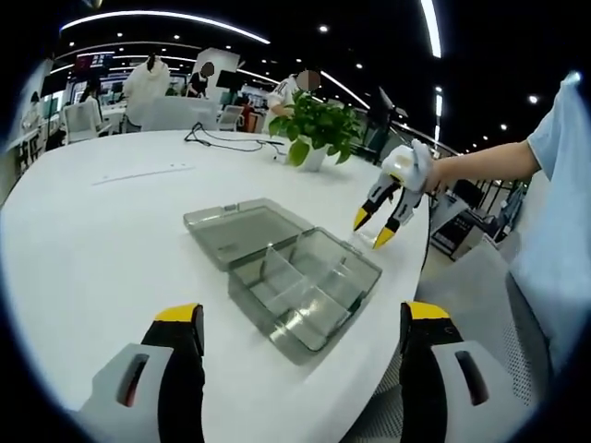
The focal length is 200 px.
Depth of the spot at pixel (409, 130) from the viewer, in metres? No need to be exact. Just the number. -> 4.34
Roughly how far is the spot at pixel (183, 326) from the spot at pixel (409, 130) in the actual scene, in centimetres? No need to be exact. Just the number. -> 582
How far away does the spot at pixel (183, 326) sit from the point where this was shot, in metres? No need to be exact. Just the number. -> 0.08
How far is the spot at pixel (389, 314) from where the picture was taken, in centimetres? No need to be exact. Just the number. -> 23
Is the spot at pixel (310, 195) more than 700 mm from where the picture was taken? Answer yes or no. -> no
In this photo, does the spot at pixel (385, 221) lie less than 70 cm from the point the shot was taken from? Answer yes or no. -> yes
